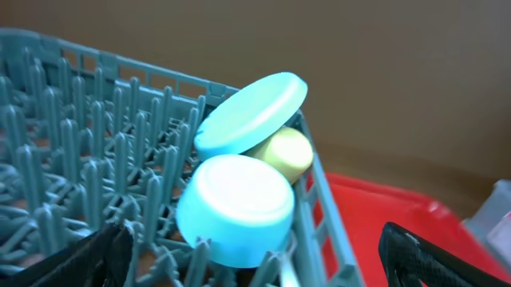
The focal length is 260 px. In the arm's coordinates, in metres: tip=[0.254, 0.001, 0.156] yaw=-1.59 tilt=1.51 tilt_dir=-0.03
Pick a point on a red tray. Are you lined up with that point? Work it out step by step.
Red tray: at (373, 204)
Spot straight below the gripper: below the image
Offset right in the image: about 0.240 m
Offset up in the image: about 0.250 m
Image right, in the arm's axes = (cos(yaw), sin(yaw)) = (cos(-1.59), sin(-1.59)) = (-0.019, -1.000)
Image up, in the arm's axes = (-sin(yaw), cos(yaw)) = (1.000, -0.019)
Move = offset right * image right + offset up * image up = 0.240 * (-0.019, -1.000) + 0.250 * (1.000, -0.019) = (0.245, -0.245) m
Goal = tip + move = (0.254, 0.001) + (0.245, -0.245) = (0.499, -0.244) m
Length of the move = sqrt(0.245^2 + (-0.245)^2) = 0.346 m
Lined up (within 0.02 m)? 0.346 >= 0.02, so no
